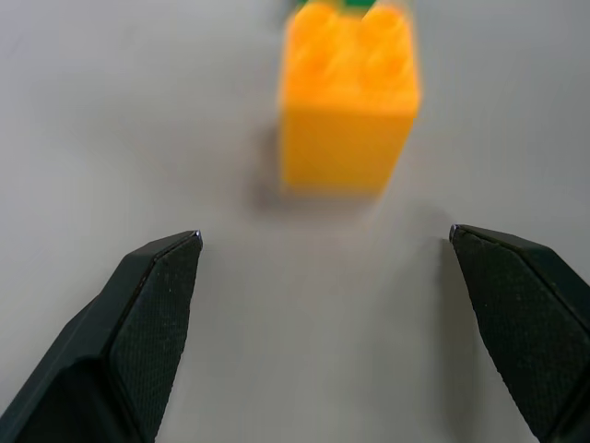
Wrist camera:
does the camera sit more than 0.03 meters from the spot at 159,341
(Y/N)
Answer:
Y
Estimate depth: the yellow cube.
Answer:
about 0.086 meters
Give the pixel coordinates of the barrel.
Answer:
not found
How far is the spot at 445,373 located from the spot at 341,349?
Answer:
about 0.027 meters
